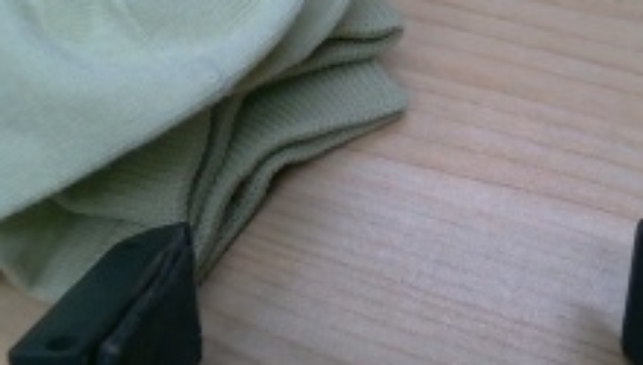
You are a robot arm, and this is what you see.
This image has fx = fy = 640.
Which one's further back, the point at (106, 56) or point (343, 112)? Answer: Point (343, 112).
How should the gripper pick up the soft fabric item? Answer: Pinch a thick part of the folded fabric gently and lift slowly so it doesn't slip or unfold.
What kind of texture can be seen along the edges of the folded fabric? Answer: Fine ribbed knit
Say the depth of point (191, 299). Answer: 3.3in.
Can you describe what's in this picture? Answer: A folded, pale green knit fabric item lies on a light wooden surface, with black gripper fingers visible at the lower left and right edge.
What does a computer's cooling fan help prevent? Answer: Overheating
